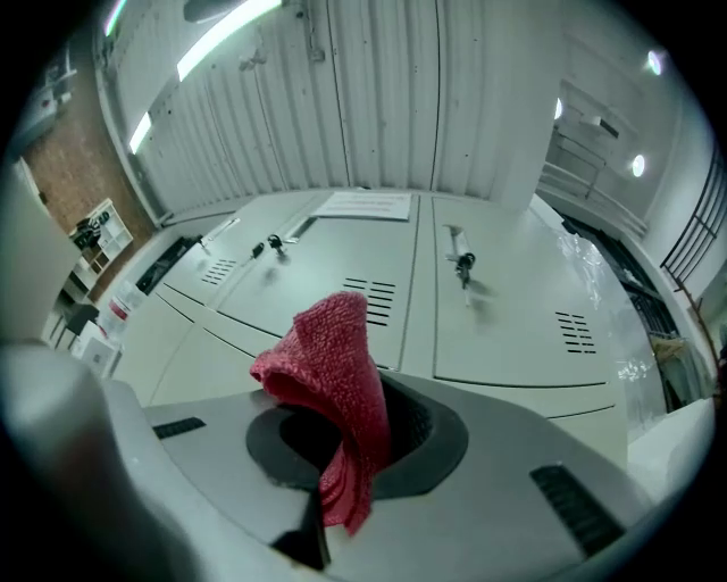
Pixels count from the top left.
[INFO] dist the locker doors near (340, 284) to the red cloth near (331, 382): 7 inches
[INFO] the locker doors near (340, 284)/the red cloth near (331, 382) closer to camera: the red cloth
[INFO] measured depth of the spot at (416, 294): 8 inches
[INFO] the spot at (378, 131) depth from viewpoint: 41 inches
